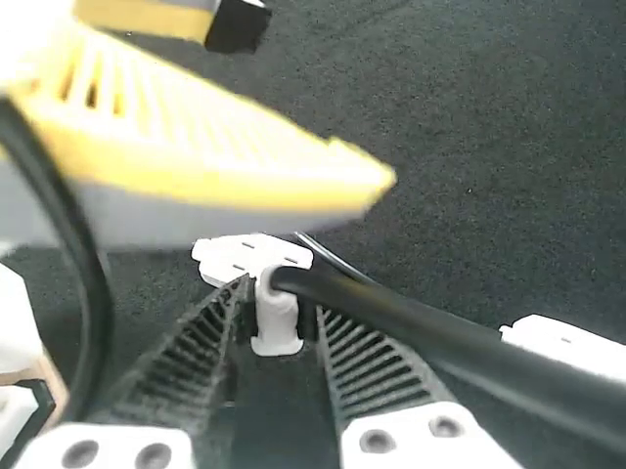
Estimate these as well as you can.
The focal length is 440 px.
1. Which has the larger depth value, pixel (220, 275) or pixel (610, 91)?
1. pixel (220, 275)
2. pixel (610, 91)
2. pixel (610, 91)
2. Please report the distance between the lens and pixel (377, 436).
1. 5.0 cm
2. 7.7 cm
2. 7.7 cm
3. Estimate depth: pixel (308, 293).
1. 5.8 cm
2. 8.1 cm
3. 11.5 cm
3. 11.5 cm
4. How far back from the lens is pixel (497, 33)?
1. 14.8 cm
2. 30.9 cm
2. 30.9 cm
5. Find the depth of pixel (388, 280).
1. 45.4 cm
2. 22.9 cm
2. 22.9 cm
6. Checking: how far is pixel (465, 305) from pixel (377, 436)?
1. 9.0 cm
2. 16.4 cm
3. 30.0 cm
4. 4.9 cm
2. 16.4 cm
